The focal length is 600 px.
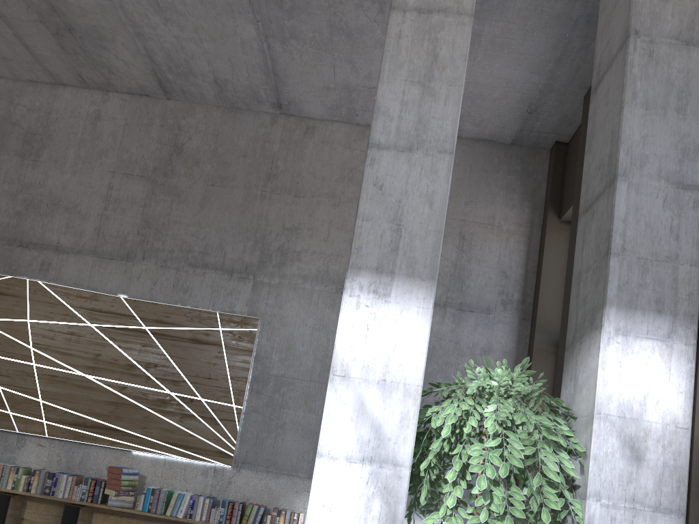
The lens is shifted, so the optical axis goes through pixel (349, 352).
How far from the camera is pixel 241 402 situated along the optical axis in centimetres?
599

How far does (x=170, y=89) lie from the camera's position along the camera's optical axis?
252 inches

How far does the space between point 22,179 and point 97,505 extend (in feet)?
11.9

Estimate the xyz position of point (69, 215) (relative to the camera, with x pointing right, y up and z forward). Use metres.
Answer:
(-3.00, 1.46, 6.40)

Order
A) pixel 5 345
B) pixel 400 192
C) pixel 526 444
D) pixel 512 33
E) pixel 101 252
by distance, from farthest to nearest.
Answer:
pixel 101 252, pixel 5 345, pixel 512 33, pixel 400 192, pixel 526 444

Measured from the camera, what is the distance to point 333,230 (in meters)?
6.30

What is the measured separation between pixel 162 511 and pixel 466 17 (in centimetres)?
472

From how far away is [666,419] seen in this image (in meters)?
2.54

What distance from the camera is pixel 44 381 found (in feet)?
19.5

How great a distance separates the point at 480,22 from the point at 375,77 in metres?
1.20

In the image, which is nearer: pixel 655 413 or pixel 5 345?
pixel 655 413

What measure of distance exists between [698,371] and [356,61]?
13.9 ft

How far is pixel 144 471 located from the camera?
233 inches

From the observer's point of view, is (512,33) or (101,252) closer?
(512,33)

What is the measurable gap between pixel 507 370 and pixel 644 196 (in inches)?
39.0

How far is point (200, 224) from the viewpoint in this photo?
6.35m

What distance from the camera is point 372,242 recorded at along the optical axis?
2707mm

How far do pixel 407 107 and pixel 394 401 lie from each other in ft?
4.54

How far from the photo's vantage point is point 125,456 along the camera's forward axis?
596 cm

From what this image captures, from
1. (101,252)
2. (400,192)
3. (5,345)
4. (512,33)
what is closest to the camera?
(400,192)

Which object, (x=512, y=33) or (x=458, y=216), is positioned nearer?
(x=512, y=33)

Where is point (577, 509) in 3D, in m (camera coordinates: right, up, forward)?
(0.96, -0.66, 2.52)

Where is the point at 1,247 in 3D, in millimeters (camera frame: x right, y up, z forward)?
(-3696, 1114, 6361)
